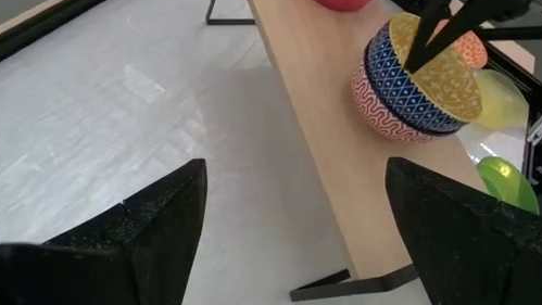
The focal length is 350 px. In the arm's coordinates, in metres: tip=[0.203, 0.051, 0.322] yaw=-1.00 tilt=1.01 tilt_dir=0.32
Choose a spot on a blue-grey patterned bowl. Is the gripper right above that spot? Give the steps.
Blue-grey patterned bowl: pixel (403, 98)
Spot straight below the gripper: (162, 302)
Gap right in the picture: about 0.149 m
Gap up in the picture: about 0.135 m
Picture right, in the arm's axes = (cos(yaw), sin(yaw)) = (cos(-1.00), sin(-1.00)) = (0.540, -0.841)
Picture up, in the arm's axes = (-sin(yaw), cos(yaw)) = (0.841, 0.540)
Move = gap right * picture right + gap up * picture up = 0.149 * (0.540, -0.841) + 0.135 * (0.841, 0.540) = (0.194, -0.052) m
Target = tip + move = (0.203, 0.051) + (0.194, -0.052) = (0.397, -0.001) m
Distance to move = sqrt(0.194^2 + (-0.052)^2) = 0.201 m
Lined up (within 0.02 m)? 0.201 >= 0.02, so no
